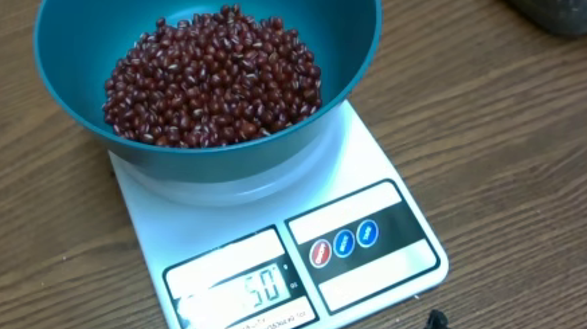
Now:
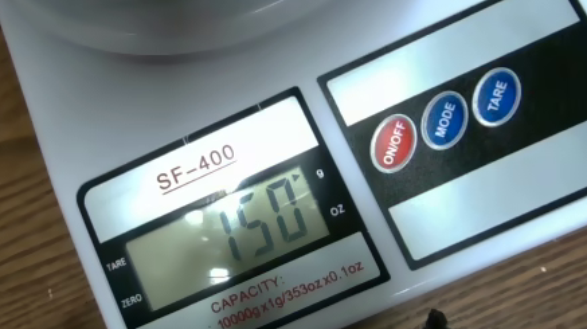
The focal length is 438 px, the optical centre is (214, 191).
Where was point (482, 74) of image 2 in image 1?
[361, 222]
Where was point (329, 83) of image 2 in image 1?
[289, 223]
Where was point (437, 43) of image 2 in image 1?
[339, 206]
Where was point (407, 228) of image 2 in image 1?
[327, 295]
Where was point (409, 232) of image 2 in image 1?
[328, 297]
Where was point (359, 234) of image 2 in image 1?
[304, 297]
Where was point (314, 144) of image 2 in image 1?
[282, 252]
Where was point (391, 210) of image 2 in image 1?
[319, 285]
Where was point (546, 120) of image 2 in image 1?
[389, 245]
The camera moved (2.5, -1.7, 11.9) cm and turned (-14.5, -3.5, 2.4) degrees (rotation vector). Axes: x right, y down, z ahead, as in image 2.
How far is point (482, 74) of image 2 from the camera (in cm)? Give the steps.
Same point in image 1: (361, 222)
Lens distortion: small
Corrected for the turn = (361, 222) rotated by (14.5, 3.5, -2.4) degrees = (393, 103)
Shift in x = 393 - 482 = -89 px
Pixels from centre = 393 - 214 = 179 px
Depth = (focal length · move right - pixels from centre · move ahead) / shift = (438 · 2.5 - 179 · 11.9) / (-89) = (1095 - 2130.1) / (-89) = -1035.1 / (-89) = 11.6 cm
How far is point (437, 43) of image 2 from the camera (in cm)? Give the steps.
Same point in image 1: (339, 206)
Lens distortion: small
Corrected for the turn = (339, 206) rotated by (14.5, 3.5, -2.4) degrees = (370, 87)
Shift in x = 370 - 437 = -67 px
Pixels from centre = 370 - 214 = 156 px
Depth = (focal length · move right - pixels from centre · move ahead) / shift = (438 · 2.5 - 156 · 11.9) / (-67) = (1095 - 1856.4) / (-67) = -761.4 / (-67) = 11.4 cm
